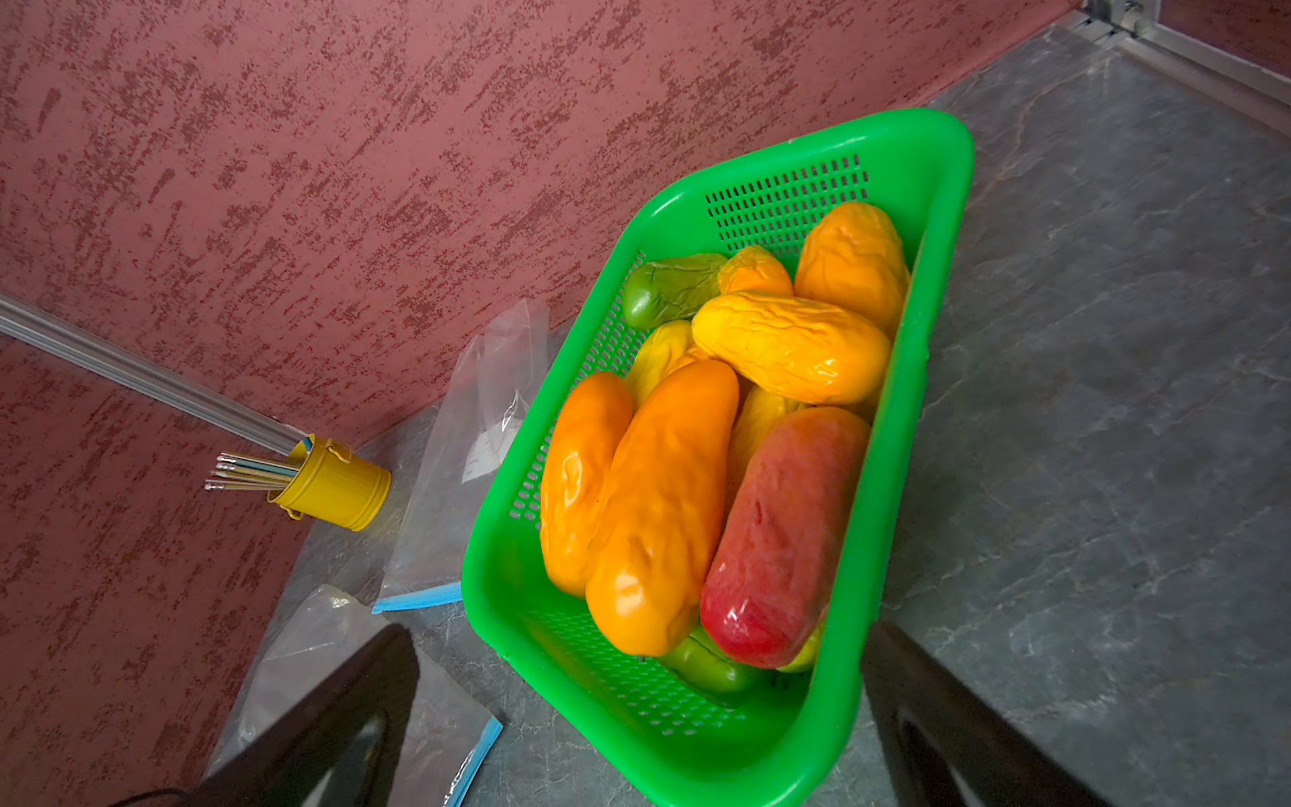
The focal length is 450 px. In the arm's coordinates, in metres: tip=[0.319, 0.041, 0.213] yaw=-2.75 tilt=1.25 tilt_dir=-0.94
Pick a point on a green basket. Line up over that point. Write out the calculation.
Green basket: at (696, 752)
Spot straight below the gripper: (814, 722)
Error right in the picture ≈ -0.055 m
Error up in the picture ≈ -0.005 m
Picture right, in the arm's axes = (cos(yaw), sin(yaw)) = (cos(-2.75), sin(-2.75)) = (-0.924, -0.382)
Picture up, in the arm's axes = (-sin(yaw), cos(yaw)) = (0.382, -0.924)
Move = error right * picture right + error up * picture up = -0.055 * (-0.924, -0.382) + (-0.005) * (0.382, -0.924) = (0.049, 0.026) m
New position = tip + move = (0.319, 0.041) + (0.049, 0.026) = (0.368, 0.067) m
Distance to move = sqrt(0.049^2 + 0.026^2) = 0.055 m
Lined up already (within 0.02 m)? 0.055 >= 0.02, so no
